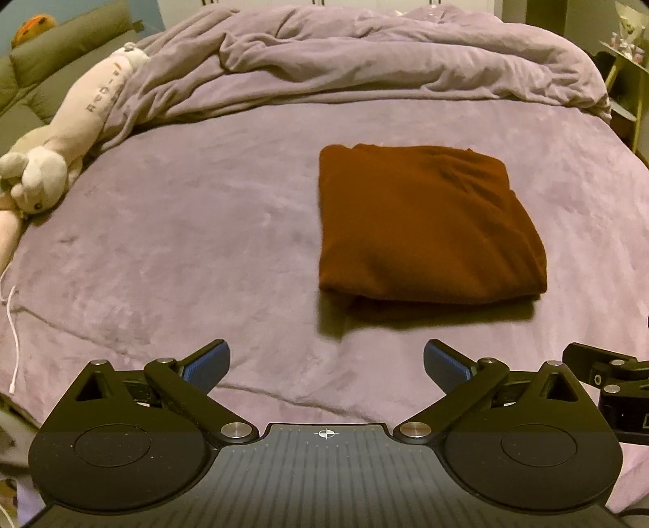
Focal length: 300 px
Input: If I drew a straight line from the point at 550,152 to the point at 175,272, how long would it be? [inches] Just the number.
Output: 25.2
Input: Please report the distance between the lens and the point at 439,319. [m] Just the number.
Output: 0.265
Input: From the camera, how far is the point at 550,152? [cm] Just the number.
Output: 41.1
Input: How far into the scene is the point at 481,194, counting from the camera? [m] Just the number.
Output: 0.290
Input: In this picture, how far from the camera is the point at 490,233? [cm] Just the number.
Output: 25.7
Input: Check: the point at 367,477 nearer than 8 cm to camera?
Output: yes
